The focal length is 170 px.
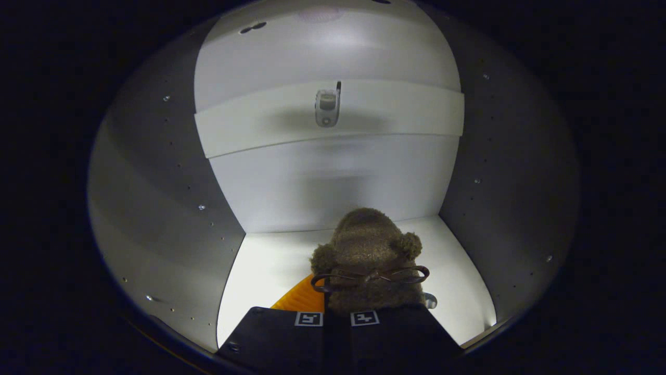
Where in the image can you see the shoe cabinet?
(156,208)

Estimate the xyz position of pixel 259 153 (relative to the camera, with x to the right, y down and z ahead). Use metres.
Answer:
(-0.089, -0.053, 0.174)

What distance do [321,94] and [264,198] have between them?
0.530ft

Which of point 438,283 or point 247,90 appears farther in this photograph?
point 438,283

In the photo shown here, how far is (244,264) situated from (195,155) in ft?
0.59

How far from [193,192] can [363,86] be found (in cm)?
22.9

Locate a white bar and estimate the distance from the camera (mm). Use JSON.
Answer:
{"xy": [250, 130], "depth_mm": 157}

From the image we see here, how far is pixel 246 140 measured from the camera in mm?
163

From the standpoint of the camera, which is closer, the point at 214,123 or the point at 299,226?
the point at 214,123

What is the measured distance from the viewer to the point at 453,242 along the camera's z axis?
0.20 m

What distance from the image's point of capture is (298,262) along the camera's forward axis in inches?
8.01

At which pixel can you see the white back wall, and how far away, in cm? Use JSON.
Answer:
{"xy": [333, 177], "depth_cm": 20.1}

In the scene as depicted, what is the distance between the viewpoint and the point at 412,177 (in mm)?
209

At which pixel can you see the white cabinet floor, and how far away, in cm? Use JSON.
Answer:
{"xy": [265, 260], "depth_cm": 20.6}

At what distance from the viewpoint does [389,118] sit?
159mm

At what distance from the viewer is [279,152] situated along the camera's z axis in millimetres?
176

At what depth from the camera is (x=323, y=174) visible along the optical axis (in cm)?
19.7

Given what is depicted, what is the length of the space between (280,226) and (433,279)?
23.0 cm

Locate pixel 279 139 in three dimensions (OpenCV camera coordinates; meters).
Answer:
(-0.062, -0.067, 0.167)

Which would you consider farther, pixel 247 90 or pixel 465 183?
pixel 465 183

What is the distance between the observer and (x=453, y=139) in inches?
6.86
